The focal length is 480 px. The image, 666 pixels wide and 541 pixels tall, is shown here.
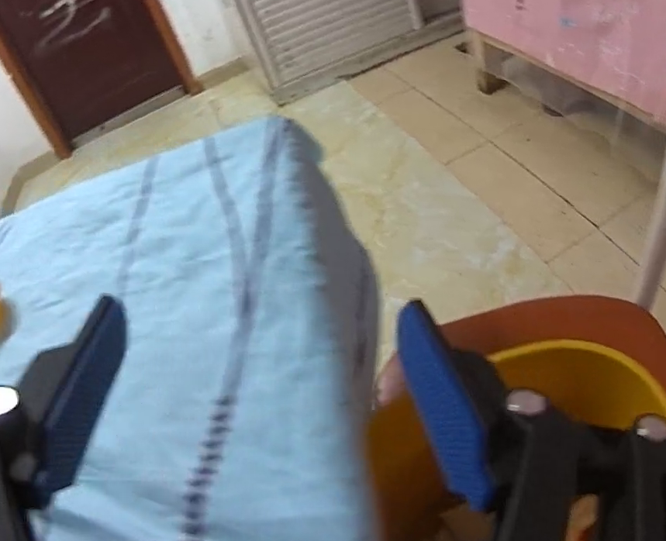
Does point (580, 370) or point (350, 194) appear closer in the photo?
point (580, 370)

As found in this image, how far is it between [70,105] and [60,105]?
5.4cm

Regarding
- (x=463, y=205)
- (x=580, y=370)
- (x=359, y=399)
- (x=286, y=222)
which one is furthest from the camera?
(x=463, y=205)

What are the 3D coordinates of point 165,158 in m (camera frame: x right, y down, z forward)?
(-0.127, -0.084, 0.342)

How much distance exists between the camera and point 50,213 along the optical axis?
1.110 ft

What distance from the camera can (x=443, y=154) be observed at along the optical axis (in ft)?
4.837

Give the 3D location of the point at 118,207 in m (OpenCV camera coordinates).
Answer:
(-0.152, -0.042, 0.314)

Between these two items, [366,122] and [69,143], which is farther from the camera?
[69,143]

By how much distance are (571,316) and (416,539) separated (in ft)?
1.038

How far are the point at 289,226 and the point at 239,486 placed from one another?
0.463 ft

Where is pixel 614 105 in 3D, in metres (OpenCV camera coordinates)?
(0.766, -0.394, 1.055)

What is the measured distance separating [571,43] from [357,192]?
78.8 centimetres

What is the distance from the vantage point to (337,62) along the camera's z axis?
1.937 meters

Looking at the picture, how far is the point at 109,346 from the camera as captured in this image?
96 mm

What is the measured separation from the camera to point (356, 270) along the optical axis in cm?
38.7

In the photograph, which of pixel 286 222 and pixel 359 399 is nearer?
pixel 359 399

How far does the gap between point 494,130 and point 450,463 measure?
1569 mm

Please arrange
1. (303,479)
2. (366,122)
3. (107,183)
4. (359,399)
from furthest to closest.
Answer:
(366,122) → (107,183) → (359,399) → (303,479)

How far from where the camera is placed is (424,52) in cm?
196.3

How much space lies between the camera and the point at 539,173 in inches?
51.14

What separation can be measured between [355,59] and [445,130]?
2.171 feet

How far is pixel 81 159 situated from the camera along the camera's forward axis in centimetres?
220.6

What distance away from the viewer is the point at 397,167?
1494 mm
